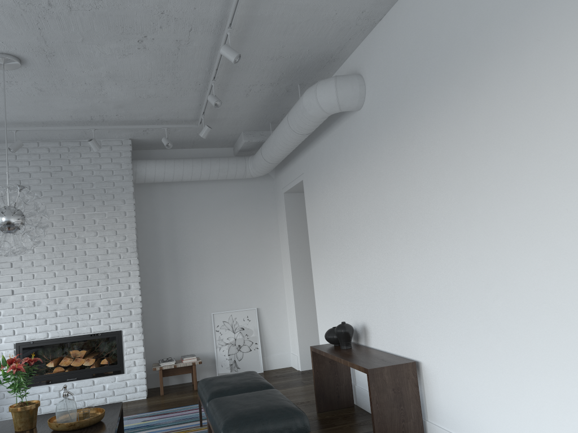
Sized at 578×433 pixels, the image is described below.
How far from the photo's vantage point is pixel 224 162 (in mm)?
6769

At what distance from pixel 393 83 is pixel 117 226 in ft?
12.9

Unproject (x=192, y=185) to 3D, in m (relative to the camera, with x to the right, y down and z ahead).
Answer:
(-1.36, -0.44, 7.09)

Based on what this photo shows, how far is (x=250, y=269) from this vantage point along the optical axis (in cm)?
715

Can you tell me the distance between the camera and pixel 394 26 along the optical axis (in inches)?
146

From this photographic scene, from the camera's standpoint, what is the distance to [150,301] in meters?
6.75

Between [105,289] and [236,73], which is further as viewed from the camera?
[105,289]

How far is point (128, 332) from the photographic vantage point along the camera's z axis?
19.9 feet

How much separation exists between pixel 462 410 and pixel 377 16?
9.44 ft

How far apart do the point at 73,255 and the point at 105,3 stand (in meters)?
3.58

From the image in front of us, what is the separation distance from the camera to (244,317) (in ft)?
23.0

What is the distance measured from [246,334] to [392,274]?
3.49m

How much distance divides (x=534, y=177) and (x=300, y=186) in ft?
14.0

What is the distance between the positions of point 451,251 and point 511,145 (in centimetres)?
85

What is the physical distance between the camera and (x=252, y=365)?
690 centimetres

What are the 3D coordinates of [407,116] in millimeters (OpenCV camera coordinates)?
(853, -719, 3611)

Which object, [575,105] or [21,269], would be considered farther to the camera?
[21,269]

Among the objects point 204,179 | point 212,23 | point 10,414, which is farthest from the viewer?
point 204,179

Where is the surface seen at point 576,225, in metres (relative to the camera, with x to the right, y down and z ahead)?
(1.29, 0.04, 2.25)

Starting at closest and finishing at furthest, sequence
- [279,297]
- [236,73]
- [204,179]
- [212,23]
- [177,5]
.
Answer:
[177,5], [212,23], [236,73], [204,179], [279,297]

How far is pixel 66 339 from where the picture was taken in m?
5.88

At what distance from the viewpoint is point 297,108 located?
4.65 m

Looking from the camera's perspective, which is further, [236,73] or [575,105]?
[236,73]
